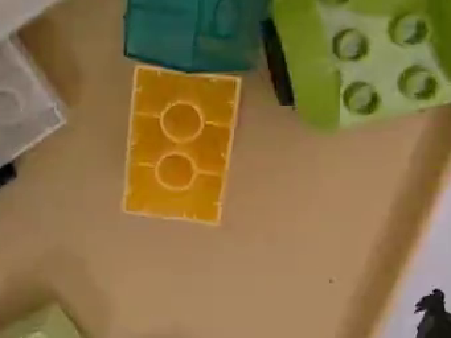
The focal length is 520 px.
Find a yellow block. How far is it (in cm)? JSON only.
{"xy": [183, 120], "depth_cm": 16.0}
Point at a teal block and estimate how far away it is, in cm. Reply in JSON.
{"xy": [197, 8], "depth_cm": 15.5}
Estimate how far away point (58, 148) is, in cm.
19.1
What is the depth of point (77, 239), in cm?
20.1
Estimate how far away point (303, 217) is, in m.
0.187
